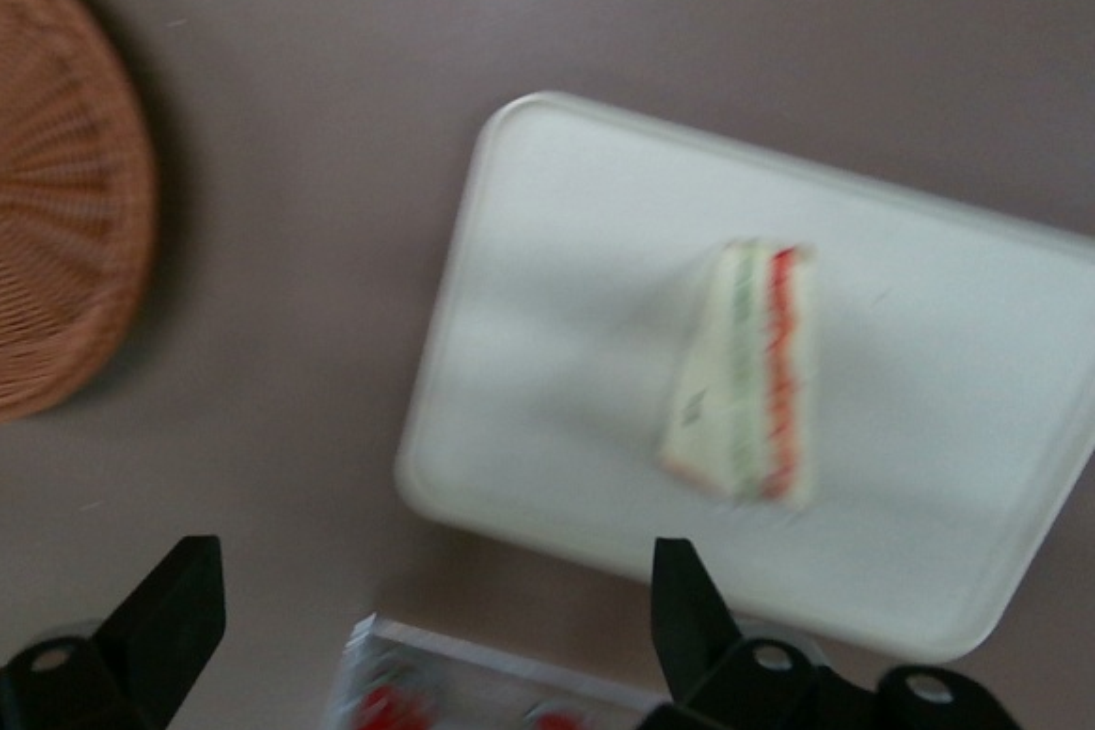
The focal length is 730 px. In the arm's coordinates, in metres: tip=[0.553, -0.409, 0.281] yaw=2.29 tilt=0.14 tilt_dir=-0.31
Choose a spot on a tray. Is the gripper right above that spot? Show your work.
Tray: at (569, 322)
Going straight down, the gripper lands at: (528, 293)
Offset right in the image ≈ 0.024 m
Offset up in the image ≈ -0.017 m
Image right, in the arm's axes = (cos(yaw), sin(yaw)) = (cos(2.29), sin(2.29)) = (-0.659, 0.752)
Image up, in the arm's axes = (-sin(yaw), cos(yaw)) = (-0.752, -0.659)
Move = offset right × image right + offset up × image up = 0.024 × (-0.659, 0.752) + (-0.017) × (-0.752, -0.659) = (-0.003, 0.029) m
Goal = tip + move = (0.553, -0.409) + (-0.003, 0.029) = (0.550, -0.380) m
Distance to move = √((-0.003)² + 0.029²) = 0.029 m
Lined up (within 0.02 m)? 0.029 ≥ 0.02, so no
